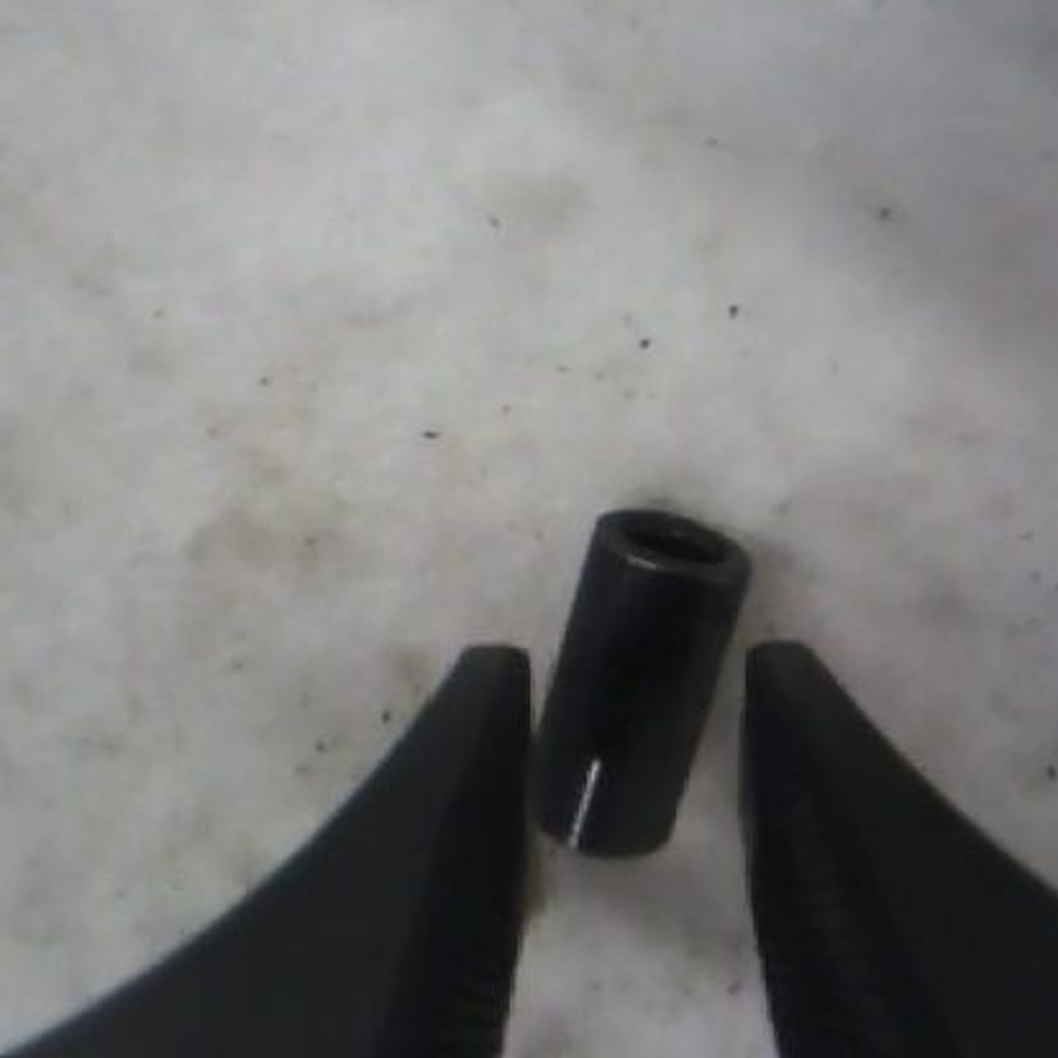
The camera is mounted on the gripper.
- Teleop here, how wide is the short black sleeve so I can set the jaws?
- 0.017 metres, roughly.
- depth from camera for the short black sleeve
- Looks like 0.132 metres.
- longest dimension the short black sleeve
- I'd guess 0.037 metres.
